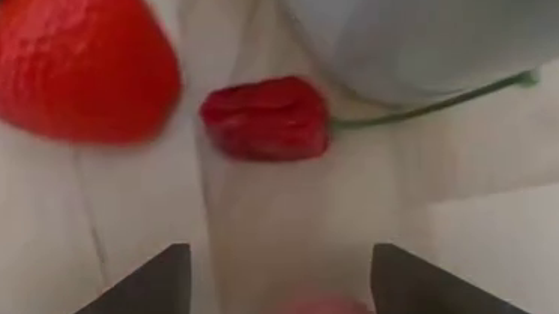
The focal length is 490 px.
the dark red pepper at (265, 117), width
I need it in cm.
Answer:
1.8 centimeters
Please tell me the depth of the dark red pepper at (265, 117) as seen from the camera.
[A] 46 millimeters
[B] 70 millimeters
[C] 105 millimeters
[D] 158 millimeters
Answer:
[C]
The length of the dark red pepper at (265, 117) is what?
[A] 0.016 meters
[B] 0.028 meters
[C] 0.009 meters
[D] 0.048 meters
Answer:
[B]
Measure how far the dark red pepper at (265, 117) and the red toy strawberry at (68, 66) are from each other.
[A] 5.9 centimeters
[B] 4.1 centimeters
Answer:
[B]
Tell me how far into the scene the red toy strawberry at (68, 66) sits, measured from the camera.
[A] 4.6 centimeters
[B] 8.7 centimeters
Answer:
[B]
